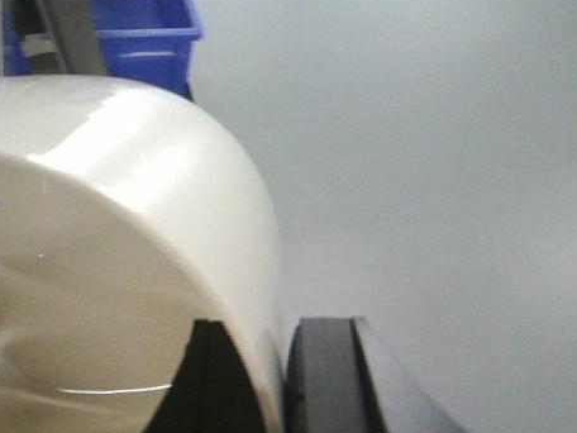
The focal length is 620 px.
Q: Which object, the spot at pixel (301, 141) or the white bin located at (65, 291), has more distance to the camera?
A: spot at pixel (301, 141)
Q: Estimate the distance between the camera and the spot at pixel (332, 234). Use metres. No need to be exact.
A: 1.3
Q: Estimate the camera's range to the spot at pixel (542, 314). Use metres. No need to be exact.
A: 1.2
Q: Who is nearer to the camera, the spot at pixel (143, 241) or the spot at pixel (272, 124)?
A: spot at pixel (143, 241)
Q: Report the depth value at the spot at pixel (44, 122). Use metres. No need to be exact.
A: 0.1
Q: the depth at the spot at pixel (284, 36) in metres? No need to be exact.
A: 1.6
